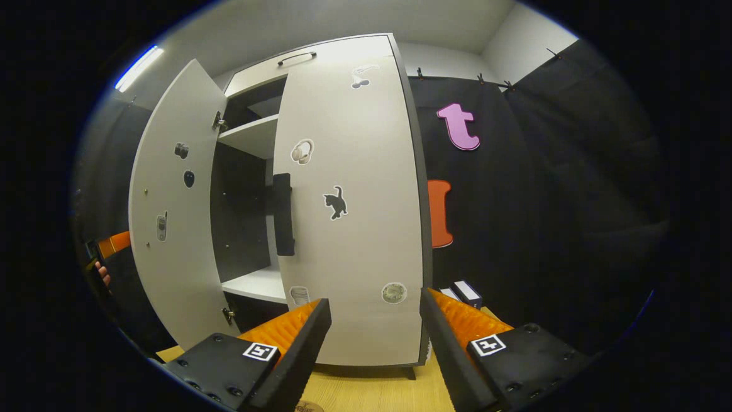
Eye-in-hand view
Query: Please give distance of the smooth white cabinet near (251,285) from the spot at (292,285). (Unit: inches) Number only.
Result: 8.5
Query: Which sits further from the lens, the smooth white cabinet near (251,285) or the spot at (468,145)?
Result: spot at (468,145)
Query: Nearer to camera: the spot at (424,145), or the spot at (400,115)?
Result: spot at (400,115)
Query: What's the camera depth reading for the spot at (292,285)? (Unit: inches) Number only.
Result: 12.4
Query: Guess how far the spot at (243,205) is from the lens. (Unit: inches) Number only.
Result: 21.4
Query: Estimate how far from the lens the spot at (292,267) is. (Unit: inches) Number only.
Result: 12.4
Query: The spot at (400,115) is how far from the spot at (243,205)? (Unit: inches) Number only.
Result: 20.9
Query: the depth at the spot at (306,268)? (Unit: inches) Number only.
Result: 12.3
